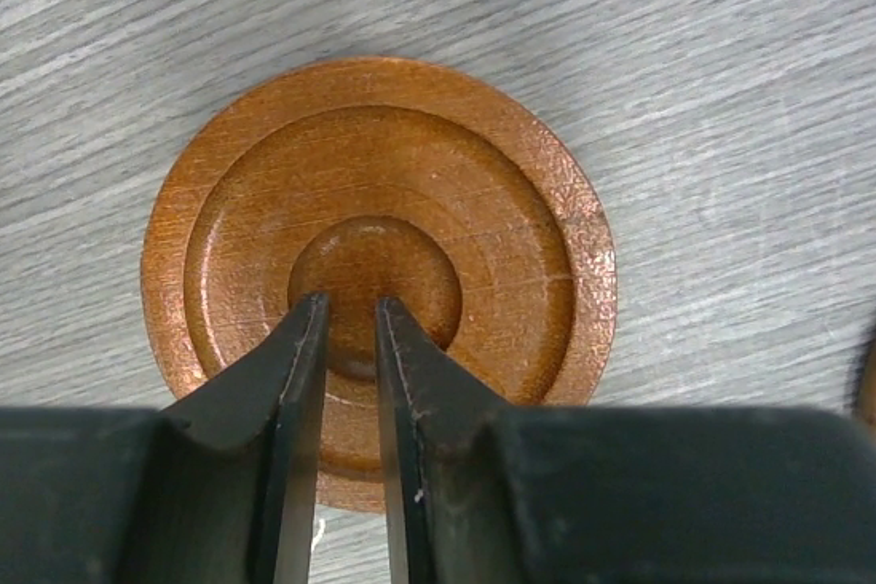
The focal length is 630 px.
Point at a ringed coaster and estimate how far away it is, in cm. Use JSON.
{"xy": [495, 243], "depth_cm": 14.0}
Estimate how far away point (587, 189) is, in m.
0.132
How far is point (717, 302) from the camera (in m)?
0.144
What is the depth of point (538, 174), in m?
0.132
